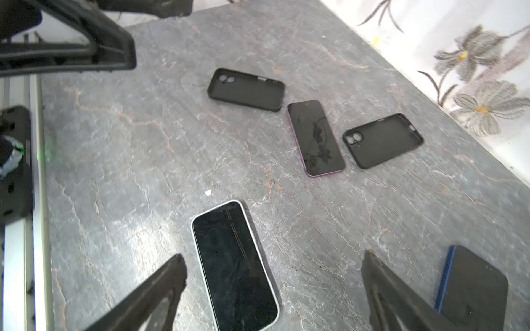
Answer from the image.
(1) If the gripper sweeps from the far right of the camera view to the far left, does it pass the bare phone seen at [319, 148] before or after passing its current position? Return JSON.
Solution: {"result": "before"}
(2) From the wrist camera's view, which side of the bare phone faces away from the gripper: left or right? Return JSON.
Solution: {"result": "right"}
